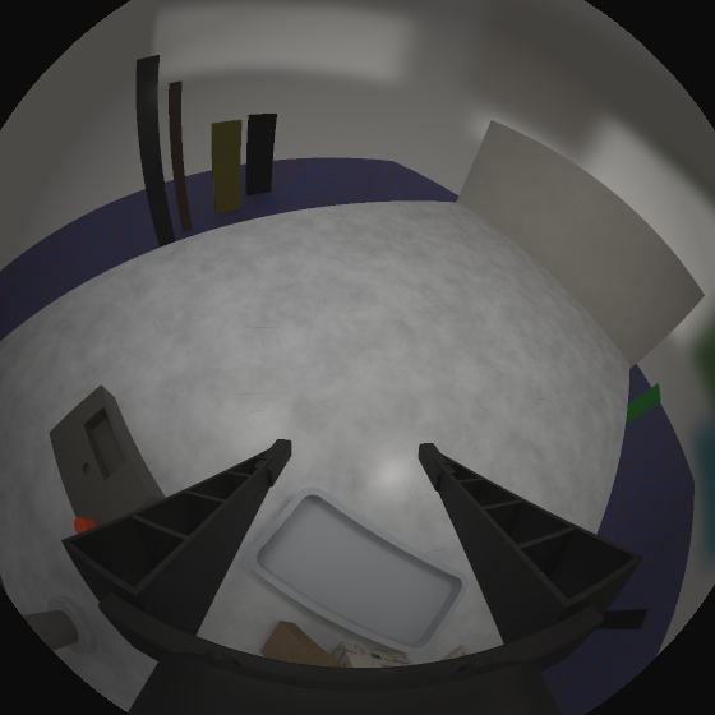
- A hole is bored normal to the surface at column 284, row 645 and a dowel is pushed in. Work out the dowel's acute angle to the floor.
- 33 deg
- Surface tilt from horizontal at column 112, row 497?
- 0 deg
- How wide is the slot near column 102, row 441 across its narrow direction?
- 0.04 metres
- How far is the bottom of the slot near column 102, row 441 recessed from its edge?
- 0.02 metres
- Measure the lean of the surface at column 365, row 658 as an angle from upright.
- 0 deg
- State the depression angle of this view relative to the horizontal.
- 53 deg
